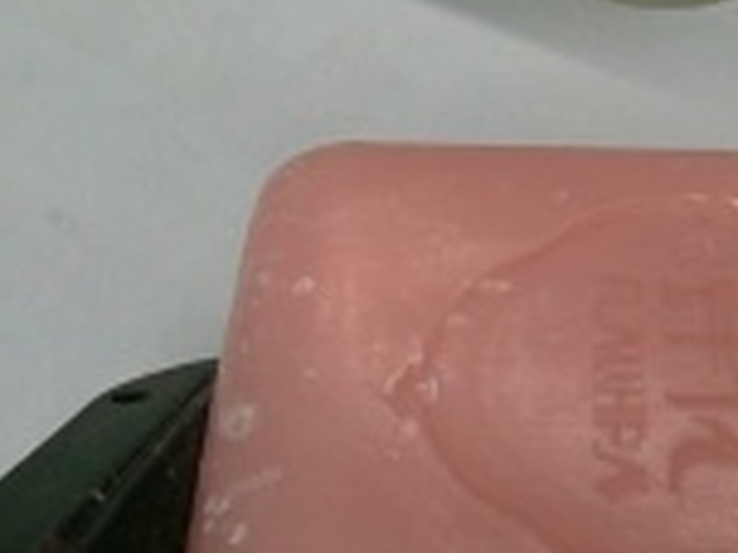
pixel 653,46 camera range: 137 mm
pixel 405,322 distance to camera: 79 mm
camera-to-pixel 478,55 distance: 141 mm
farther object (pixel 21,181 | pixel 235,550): pixel 21,181
